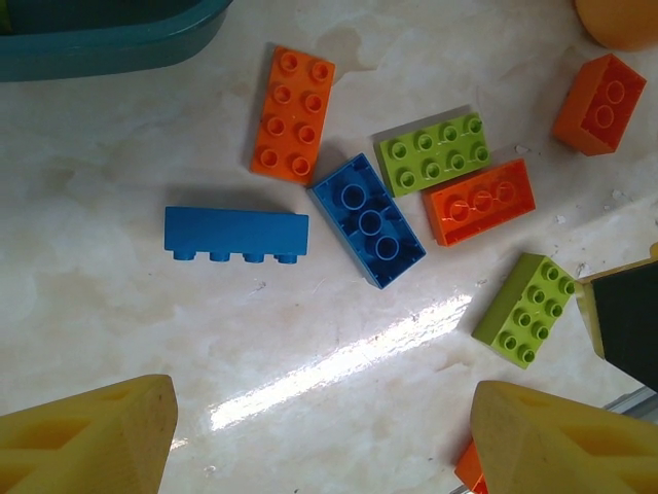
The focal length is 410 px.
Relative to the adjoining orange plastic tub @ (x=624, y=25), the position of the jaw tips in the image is lower.
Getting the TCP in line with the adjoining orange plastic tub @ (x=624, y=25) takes 16.9 centimetres right and 8.7 centimetres up.
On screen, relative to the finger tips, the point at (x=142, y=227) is higher.
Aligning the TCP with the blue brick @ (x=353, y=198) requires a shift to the right.
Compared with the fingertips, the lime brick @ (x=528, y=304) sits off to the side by 12.1 centimetres right.
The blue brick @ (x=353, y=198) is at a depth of 20.8 centimetres.
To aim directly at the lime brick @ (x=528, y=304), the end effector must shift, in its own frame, down.
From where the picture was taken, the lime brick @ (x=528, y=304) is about 23.9 centimetres away.
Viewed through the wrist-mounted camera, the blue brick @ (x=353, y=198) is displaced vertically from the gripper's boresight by 0.5 centimetres up.
